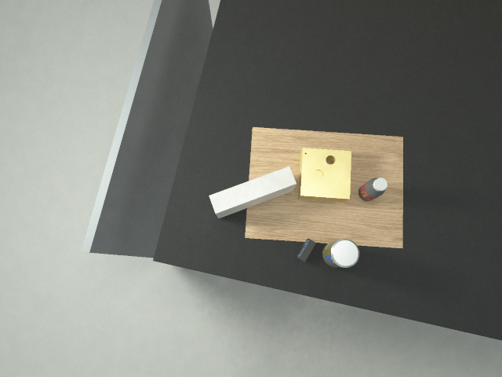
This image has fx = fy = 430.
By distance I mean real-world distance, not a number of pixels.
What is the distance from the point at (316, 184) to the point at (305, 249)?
Roughly 167 millimetres.
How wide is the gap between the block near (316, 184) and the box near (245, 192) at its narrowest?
Roughly 16 millimetres.
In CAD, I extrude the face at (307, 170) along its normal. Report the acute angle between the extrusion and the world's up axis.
Roughly 0°.
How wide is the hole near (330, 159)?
Roughly 24 millimetres.
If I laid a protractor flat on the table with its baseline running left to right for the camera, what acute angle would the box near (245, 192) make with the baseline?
Roughly 21°.
